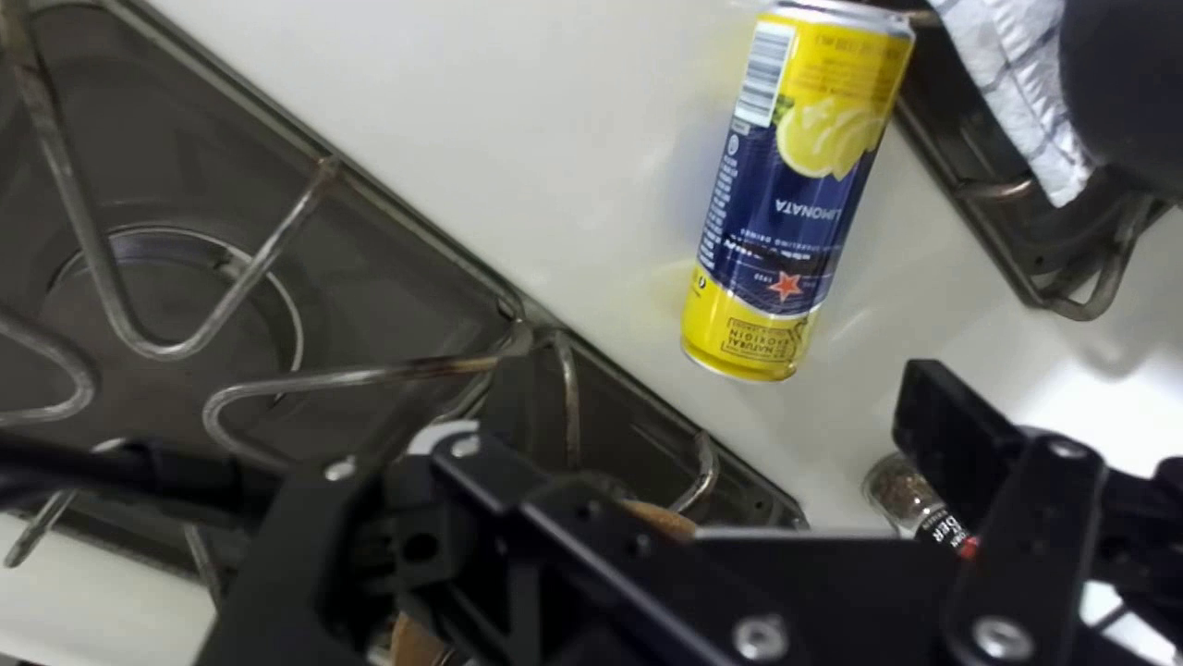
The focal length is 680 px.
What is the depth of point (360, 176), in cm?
27.4
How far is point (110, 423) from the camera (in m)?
0.295
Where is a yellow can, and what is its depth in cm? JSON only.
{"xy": [832, 47], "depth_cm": 23.5}
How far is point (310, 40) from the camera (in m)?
0.248
